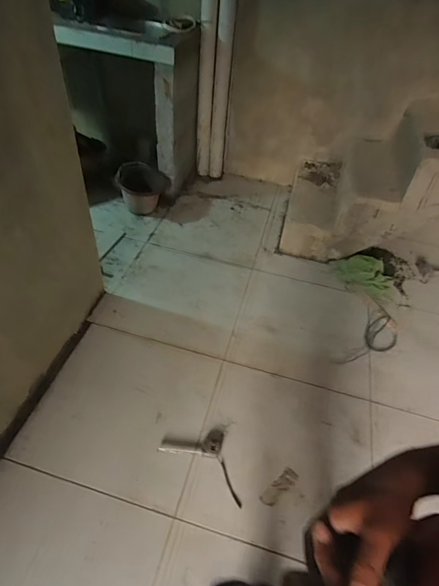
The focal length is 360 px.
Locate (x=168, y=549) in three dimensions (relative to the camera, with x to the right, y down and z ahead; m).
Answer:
(-0.156, 0.787, 1.095)

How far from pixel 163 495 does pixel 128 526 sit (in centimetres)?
13.7

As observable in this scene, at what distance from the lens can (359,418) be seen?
1.48 meters

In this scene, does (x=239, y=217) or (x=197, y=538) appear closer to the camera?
(x=197, y=538)

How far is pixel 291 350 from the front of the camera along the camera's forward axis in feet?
5.54

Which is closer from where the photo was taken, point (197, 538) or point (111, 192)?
point (197, 538)

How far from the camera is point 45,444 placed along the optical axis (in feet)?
4.14

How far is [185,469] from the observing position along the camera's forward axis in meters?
1.24

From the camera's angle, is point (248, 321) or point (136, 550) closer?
point (136, 550)

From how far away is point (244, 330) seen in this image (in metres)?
1.74

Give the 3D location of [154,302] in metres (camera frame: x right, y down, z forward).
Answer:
(-0.327, 0.046, 1.802)

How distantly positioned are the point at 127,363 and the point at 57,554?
673 mm

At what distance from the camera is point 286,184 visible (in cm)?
280.3

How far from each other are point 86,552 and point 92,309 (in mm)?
980

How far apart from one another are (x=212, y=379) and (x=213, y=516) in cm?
51.2

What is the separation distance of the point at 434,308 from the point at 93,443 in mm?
1816

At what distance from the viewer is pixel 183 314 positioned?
1.77 m

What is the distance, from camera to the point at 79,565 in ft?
3.50

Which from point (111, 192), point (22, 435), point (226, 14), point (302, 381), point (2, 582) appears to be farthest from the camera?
point (111, 192)

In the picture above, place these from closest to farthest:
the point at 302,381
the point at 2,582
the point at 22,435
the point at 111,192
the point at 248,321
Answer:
the point at 2,582 → the point at 22,435 → the point at 302,381 → the point at 248,321 → the point at 111,192

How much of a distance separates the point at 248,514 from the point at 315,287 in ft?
3.89

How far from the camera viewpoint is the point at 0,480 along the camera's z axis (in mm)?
1196

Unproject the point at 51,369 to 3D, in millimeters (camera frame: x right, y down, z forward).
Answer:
(-684, 310, 1452)
